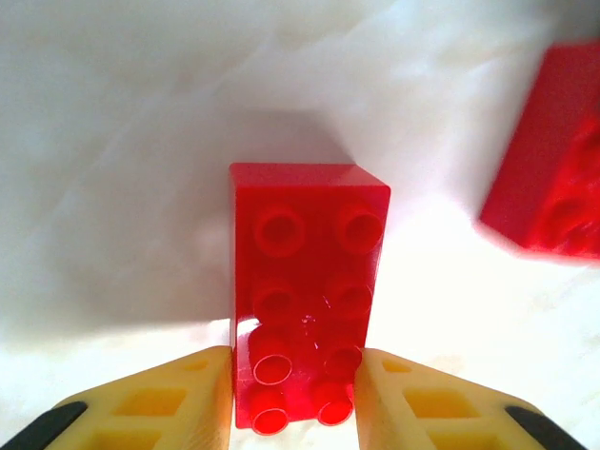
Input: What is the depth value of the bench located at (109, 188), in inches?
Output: ~3.3 in
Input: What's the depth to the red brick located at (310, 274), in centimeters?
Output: ~7.7 cm
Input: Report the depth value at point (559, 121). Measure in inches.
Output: ~3.3 in
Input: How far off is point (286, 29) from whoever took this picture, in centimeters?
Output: ~7.8 cm
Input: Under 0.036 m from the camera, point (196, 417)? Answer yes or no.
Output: no
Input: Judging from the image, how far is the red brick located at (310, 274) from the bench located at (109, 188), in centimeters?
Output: ~4.9 cm
